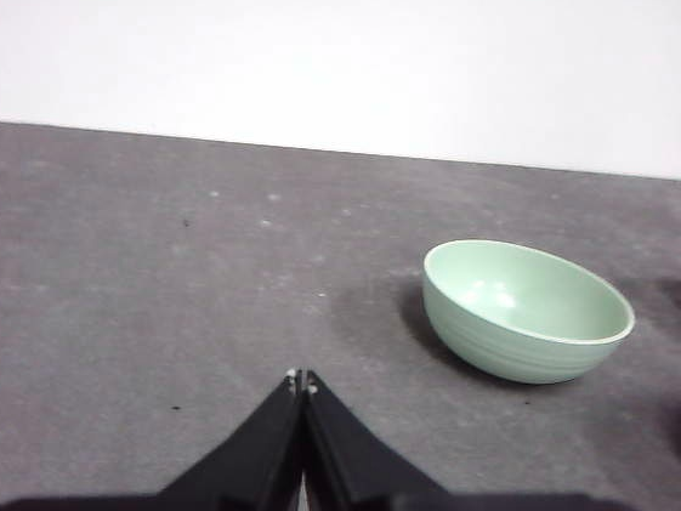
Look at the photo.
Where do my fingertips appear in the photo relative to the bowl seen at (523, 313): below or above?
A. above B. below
B
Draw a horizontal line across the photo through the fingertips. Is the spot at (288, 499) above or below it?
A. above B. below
B
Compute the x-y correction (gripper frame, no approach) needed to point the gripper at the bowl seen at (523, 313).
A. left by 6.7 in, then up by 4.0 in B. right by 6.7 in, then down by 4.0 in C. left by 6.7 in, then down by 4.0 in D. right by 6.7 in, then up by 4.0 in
B
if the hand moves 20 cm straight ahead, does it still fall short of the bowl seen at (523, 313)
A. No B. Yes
B
